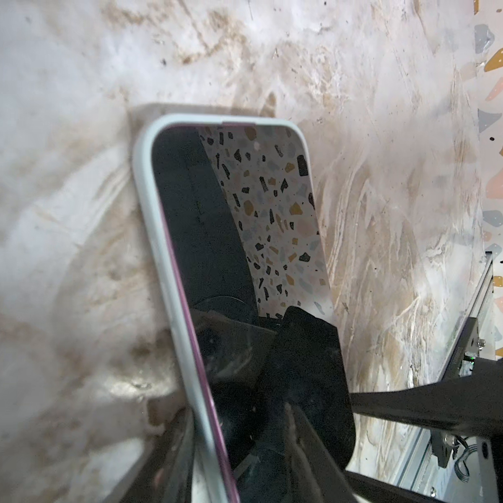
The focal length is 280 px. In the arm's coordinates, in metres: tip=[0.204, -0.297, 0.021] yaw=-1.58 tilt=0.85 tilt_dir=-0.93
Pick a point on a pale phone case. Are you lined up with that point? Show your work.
Pale phone case: pixel (150, 208)
Going straight down, the gripper lands at: (221, 419)
Offset right in the picture ≈ -0.026 m
Offset up in the picture ≈ 0.066 m
Picture right, in the arm's axes = (cos(yaw), sin(yaw)) = (cos(-1.58), sin(-1.58)) = (-0.009, -1.000)
Picture up, in the arm's axes = (-sin(yaw), cos(yaw)) = (1.000, -0.009)
Move = offset right × picture right + offset up × picture up = -0.026 × (-0.009, -1.000) + 0.066 × (1.000, -0.009) = (0.066, 0.025) m
New position = tip + move = (0.204, -0.297) + (0.066, 0.025) = (0.270, -0.272) m
Distance to move = √(0.066² + 0.025²) = 0.071 m
Lined up (within 0.02 m)? 0.071 ≥ 0.02, so no
